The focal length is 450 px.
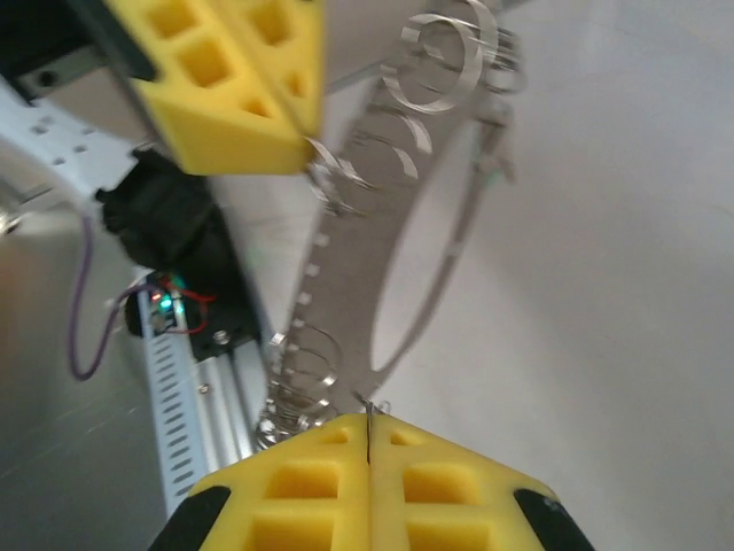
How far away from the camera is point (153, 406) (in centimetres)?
41.8

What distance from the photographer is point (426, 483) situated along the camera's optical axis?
0.073 m

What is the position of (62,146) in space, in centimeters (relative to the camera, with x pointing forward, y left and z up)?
(34.4, 23.3, 9.9)

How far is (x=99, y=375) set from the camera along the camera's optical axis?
1.476 feet

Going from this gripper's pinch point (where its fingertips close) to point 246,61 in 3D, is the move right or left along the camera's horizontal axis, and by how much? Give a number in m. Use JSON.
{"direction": "left", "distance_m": 0.029}

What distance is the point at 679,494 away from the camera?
293 millimetres

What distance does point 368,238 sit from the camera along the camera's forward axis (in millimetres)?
122

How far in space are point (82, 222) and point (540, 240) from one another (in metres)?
0.567

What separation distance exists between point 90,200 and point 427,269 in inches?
11.46

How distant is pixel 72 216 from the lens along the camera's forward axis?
0.603 meters

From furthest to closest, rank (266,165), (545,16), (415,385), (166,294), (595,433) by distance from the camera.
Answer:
1. (545,16)
2. (166,294)
3. (415,385)
4. (595,433)
5. (266,165)

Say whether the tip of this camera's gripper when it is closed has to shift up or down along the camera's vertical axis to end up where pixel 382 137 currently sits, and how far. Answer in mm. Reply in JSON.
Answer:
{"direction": "up", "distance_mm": 70}

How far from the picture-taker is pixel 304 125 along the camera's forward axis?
0.107 m

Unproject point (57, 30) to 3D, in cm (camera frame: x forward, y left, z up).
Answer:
(12.9, 8.8, 7.1)

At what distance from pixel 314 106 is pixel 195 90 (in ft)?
0.089

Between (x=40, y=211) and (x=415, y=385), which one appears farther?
(x=40, y=211)

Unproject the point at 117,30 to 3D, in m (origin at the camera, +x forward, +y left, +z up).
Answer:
(0.096, 0.053, 0.053)

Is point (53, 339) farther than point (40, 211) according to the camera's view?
No

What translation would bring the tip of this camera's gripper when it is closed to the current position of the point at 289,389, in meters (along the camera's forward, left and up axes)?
(0.045, 0.025, -0.002)

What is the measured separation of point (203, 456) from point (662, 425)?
357 millimetres

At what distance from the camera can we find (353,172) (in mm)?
117

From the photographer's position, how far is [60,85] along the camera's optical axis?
144 millimetres

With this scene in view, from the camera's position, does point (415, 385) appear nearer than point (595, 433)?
No

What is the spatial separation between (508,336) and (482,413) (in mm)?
69

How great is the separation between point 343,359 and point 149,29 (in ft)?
0.322

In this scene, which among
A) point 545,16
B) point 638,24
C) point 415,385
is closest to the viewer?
point 415,385

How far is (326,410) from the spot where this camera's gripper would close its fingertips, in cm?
5.2
